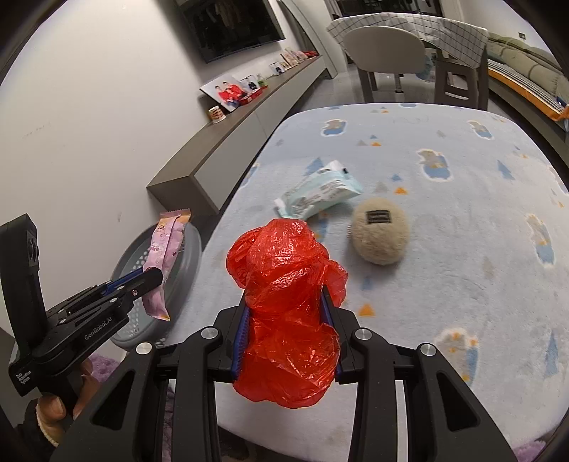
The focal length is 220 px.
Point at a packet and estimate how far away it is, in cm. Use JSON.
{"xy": [320, 194], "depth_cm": 26.3}
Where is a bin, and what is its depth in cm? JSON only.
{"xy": [185, 256], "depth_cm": 29.5}
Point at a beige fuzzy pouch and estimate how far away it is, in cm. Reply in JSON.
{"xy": [379, 235], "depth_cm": 19.4}
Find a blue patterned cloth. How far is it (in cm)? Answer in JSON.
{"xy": [462, 213], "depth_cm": 21.0}
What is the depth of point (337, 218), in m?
0.275
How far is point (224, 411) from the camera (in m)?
0.171
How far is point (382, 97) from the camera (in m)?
1.521
